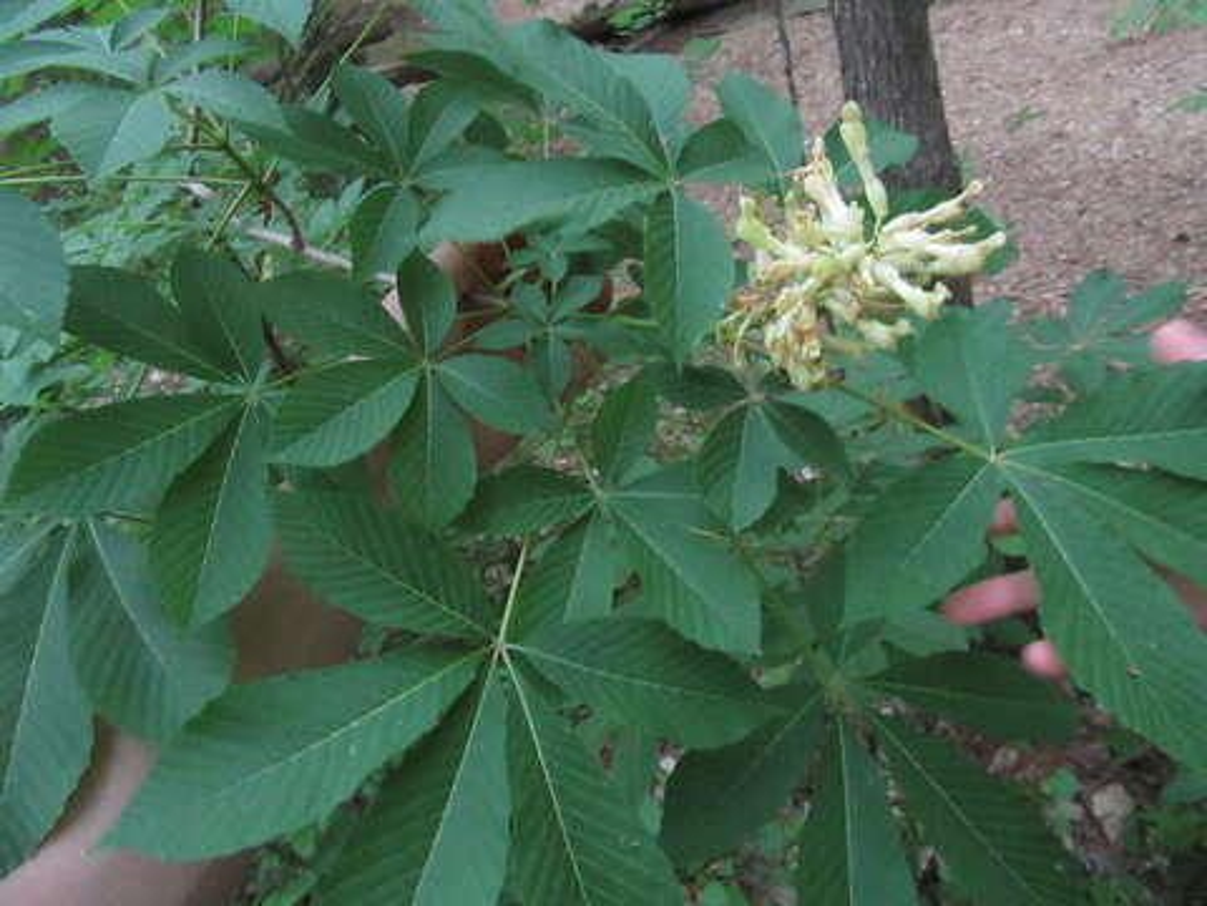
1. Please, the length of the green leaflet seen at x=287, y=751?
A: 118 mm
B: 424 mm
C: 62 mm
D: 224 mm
A
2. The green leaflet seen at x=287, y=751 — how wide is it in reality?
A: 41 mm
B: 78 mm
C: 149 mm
A
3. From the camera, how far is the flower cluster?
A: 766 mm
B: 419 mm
B
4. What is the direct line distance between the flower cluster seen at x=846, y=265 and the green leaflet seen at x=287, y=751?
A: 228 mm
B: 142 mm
A
